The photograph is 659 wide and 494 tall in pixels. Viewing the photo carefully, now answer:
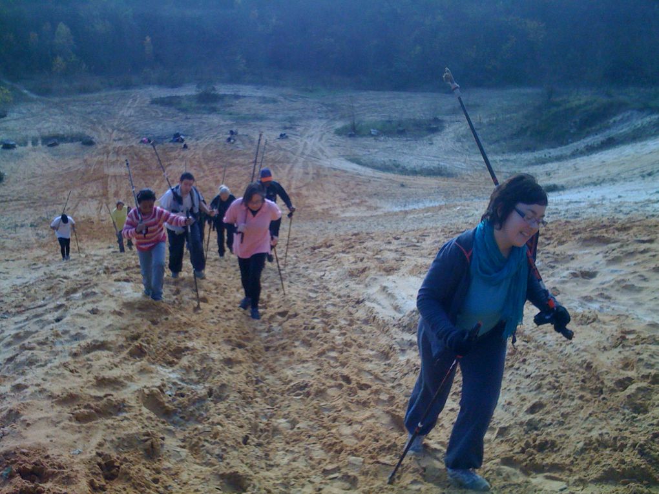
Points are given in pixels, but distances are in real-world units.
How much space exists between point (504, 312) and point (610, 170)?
14.8 m

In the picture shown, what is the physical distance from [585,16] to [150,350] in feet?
158

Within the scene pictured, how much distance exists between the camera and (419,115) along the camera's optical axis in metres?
35.4

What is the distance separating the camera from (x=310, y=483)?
14.0ft

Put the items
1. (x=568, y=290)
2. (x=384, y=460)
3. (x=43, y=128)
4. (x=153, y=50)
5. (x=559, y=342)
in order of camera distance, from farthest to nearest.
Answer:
1. (x=153, y=50)
2. (x=43, y=128)
3. (x=568, y=290)
4. (x=559, y=342)
5. (x=384, y=460)

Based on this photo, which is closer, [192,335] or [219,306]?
[192,335]

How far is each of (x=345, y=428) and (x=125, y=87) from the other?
141ft

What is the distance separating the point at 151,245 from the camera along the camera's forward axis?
7.23m

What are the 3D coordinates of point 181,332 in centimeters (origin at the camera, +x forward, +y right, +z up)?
(648, -165, -96)

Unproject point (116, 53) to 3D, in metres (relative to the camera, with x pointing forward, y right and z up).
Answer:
(51.72, -19.03, 17.27)

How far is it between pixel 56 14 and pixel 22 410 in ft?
198

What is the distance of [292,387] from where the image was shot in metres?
5.86

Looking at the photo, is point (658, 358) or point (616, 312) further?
point (616, 312)

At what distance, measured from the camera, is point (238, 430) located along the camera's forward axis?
497 centimetres

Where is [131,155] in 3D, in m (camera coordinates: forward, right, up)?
(27.62, -9.46, 4.35)

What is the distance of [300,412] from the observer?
211 inches

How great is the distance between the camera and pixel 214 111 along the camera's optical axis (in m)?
35.7

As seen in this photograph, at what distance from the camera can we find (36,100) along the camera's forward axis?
38625 millimetres

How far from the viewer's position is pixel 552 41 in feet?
147

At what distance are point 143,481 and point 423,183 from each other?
19.7m

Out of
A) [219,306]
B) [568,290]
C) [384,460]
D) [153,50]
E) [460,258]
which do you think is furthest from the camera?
[153,50]

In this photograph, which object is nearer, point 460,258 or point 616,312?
point 460,258

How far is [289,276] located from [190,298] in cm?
238
